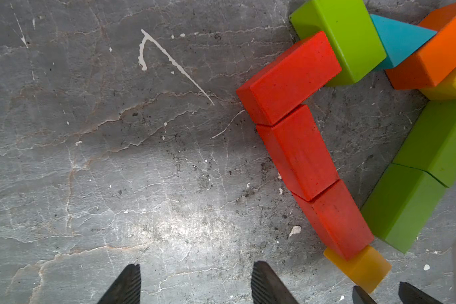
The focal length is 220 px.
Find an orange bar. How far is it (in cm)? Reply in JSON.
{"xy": [444, 43], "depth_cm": 15.8}
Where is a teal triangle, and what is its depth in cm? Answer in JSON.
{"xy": [397, 40], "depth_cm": 15.2}
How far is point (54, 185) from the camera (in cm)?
16.2
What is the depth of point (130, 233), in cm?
17.6
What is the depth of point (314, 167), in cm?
15.8
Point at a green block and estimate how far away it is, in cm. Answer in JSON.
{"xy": [340, 26], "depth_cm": 14.4}
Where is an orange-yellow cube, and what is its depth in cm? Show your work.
Location: (362, 267)
Edge pixels: (345, 274), (371, 246)
Apparent size = √((371 − 345)² + (274 − 246)²) = 38 px
Real size ≈ 2.9 cm
Distance = focal length × real size ÷ apparent size = 220 × 2.9 ÷ 38 = 16.8 cm
